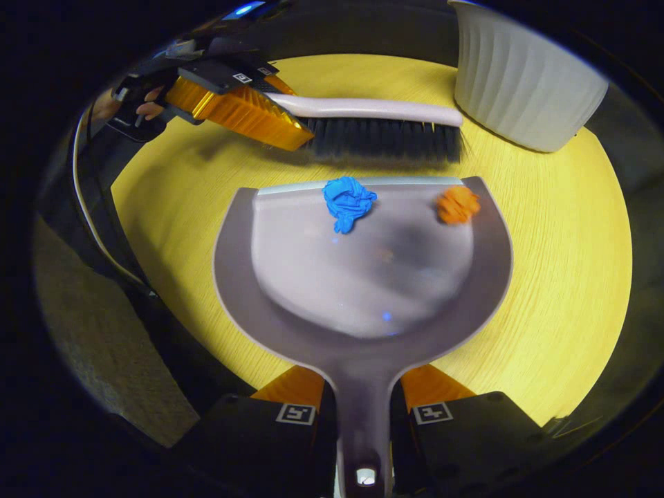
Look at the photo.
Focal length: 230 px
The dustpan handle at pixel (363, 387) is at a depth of 9.4 cm.
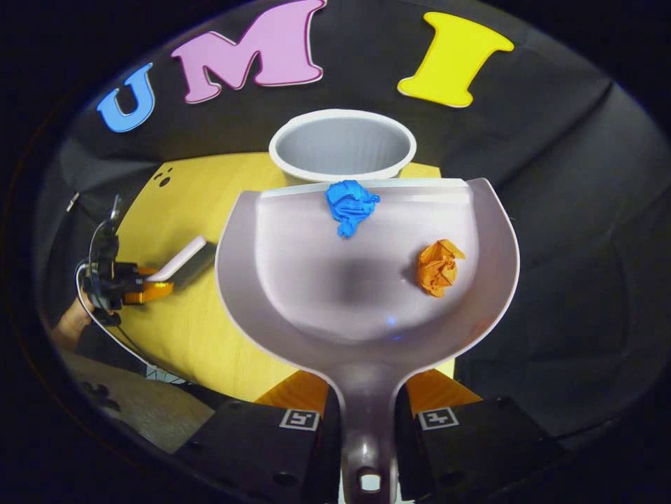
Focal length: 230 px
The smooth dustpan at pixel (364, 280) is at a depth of 16.7 cm.
